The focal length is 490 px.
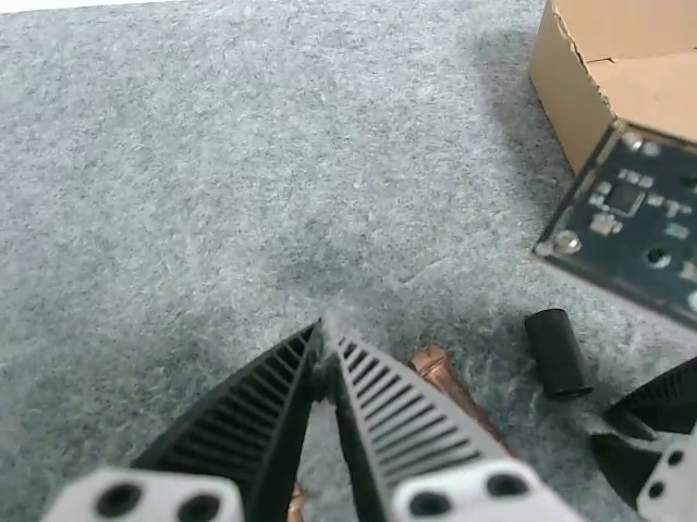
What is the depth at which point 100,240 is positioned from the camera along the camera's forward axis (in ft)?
0.825

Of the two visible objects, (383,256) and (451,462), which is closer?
(451,462)

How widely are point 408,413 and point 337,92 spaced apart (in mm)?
243

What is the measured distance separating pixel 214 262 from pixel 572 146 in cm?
18.8

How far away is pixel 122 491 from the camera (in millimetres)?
71

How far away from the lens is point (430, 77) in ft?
0.982

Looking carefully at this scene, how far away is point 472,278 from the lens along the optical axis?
0.229 m

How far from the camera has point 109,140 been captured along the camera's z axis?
0.286 metres

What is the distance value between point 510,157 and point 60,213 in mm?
242

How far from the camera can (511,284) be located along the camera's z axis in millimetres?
227

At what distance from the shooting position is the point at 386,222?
24.8 centimetres

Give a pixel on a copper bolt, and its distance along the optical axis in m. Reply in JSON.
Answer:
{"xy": [450, 378], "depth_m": 0.196}

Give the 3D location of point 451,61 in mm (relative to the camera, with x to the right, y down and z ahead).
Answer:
(64, -124, 306)

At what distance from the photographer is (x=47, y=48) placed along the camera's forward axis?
0.333 metres

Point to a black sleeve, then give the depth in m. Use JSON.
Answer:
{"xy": [558, 351], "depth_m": 0.199}

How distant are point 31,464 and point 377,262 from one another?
0.551ft

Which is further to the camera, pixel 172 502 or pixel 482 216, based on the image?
pixel 482 216

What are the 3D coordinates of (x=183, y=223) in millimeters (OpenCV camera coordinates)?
(-84, -19, 253)

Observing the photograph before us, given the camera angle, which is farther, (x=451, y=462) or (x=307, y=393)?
(x=307, y=393)
